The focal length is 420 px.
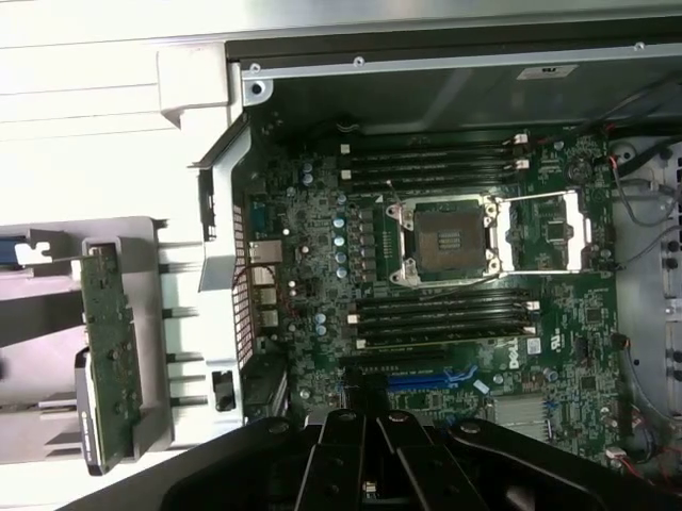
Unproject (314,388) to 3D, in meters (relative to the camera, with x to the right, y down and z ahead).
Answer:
(-0.021, 0.107, 0.353)

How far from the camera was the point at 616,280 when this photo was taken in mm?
364

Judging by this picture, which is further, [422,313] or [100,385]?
[422,313]

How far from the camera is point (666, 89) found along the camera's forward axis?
0.896ft

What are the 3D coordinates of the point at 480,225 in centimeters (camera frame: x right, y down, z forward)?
(11.7, -3.0, 35.0)

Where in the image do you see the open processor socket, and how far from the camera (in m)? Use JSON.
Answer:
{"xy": [443, 240], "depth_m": 0.350}

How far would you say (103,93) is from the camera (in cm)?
36.3

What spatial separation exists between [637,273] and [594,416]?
131mm

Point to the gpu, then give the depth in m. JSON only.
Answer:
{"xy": [111, 342], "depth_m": 0.310}

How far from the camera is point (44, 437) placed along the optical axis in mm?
362

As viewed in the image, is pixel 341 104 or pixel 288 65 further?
pixel 341 104

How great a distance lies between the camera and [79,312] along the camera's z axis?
0.351 metres

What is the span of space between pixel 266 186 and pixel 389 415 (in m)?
0.267

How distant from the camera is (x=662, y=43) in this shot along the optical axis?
0.675 feet

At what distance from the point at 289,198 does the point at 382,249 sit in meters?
0.088

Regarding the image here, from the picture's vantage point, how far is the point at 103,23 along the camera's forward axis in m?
0.359

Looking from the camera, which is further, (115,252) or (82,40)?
(82,40)

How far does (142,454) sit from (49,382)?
0.359ft

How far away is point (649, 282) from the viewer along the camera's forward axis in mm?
368
